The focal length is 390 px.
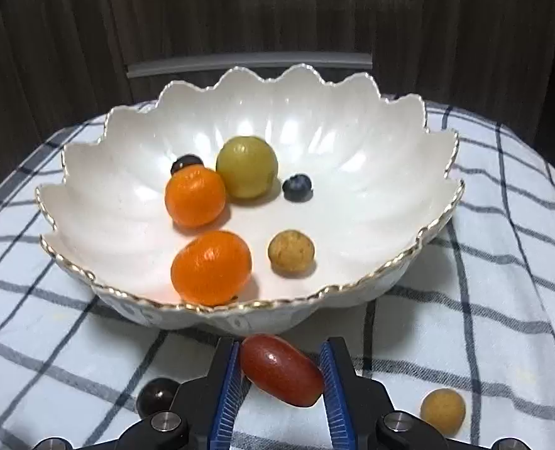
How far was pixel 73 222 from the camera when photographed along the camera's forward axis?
232mm

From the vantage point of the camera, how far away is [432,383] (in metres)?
0.17

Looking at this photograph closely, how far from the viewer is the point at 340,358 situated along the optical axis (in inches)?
4.00

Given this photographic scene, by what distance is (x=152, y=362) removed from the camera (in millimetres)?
199

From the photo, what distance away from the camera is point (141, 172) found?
315mm

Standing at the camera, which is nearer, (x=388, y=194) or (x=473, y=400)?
(x=473, y=400)

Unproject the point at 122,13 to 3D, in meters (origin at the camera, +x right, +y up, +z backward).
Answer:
(-0.356, 0.493, -0.748)

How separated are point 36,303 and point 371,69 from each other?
2.479ft

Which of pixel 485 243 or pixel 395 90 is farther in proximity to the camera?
pixel 395 90

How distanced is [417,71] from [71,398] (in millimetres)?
824

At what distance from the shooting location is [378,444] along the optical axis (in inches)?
2.68

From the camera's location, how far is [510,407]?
15.2 centimetres

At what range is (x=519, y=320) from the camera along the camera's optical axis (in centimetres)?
19.1

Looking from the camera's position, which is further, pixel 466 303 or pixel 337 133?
pixel 337 133

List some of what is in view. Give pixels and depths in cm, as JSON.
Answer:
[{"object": "white scalloped bowl", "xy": [356, 162], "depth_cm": 30.5}, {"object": "tan longan", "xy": [443, 410], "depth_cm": 14.6}]

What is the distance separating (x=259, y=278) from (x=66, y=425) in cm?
14.4

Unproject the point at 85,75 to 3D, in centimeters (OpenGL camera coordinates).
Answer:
(-49.8, 39.6, -86.5)

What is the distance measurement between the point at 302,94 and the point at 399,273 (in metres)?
0.23
